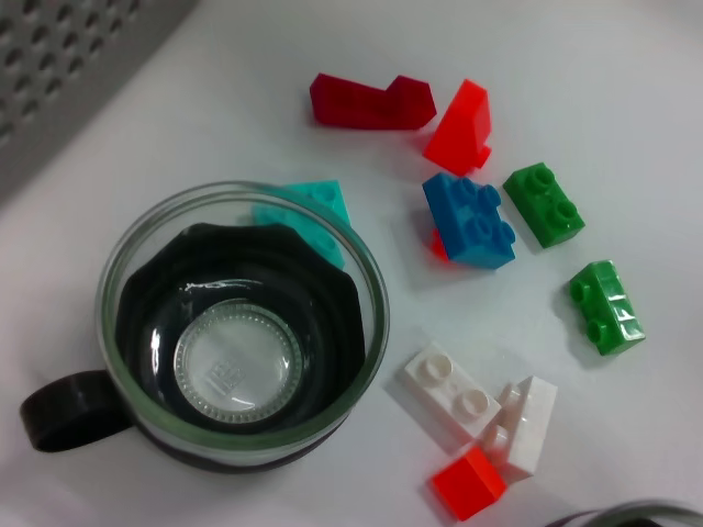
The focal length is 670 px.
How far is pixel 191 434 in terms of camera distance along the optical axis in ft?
0.533

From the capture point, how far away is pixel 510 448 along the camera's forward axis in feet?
0.676

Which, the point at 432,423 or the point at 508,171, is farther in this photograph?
the point at 508,171

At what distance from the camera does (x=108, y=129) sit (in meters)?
0.240

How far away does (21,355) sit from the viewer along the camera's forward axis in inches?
7.87

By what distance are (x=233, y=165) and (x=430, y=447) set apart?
0.121 m

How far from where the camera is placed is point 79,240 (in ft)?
0.720

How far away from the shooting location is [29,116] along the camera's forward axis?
0.196 m

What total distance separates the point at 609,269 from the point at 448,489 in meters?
0.101

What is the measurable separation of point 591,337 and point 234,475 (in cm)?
13.4

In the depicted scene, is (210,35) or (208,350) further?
(210,35)

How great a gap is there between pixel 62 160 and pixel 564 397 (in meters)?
0.191

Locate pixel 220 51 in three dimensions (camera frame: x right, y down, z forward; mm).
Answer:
(-49, -86, 266)

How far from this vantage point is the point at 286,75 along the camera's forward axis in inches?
10.58

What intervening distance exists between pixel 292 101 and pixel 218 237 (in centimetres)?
8.8

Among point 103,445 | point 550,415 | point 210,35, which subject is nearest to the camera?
point 103,445

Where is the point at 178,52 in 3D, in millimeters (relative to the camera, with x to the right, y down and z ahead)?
(-64, -84, 261)

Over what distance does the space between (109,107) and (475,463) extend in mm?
175

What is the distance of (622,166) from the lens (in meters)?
0.287

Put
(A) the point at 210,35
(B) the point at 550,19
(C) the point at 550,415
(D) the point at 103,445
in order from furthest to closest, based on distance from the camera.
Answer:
(B) the point at 550,19 > (A) the point at 210,35 > (C) the point at 550,415 > (D) the point at 103,445

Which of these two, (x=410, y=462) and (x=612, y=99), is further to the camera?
(x=612, y=99)

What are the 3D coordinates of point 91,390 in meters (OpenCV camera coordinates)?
(-0.064, 0.031, 0.171)

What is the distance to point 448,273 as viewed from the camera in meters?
0.246
